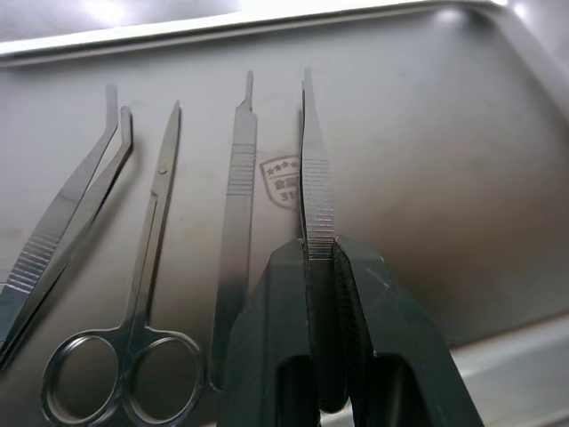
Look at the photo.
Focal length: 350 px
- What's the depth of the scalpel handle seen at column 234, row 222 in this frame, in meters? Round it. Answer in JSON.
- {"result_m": 0.12}
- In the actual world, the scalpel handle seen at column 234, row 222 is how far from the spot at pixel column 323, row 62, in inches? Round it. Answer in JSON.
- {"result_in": 3}
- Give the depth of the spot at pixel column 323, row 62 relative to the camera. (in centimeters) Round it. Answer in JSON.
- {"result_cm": 16}
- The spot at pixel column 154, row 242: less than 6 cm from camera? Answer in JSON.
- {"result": false}
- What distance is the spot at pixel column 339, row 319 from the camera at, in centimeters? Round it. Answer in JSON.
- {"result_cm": 8}
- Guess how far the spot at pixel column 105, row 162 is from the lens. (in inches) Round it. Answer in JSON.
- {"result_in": 5}
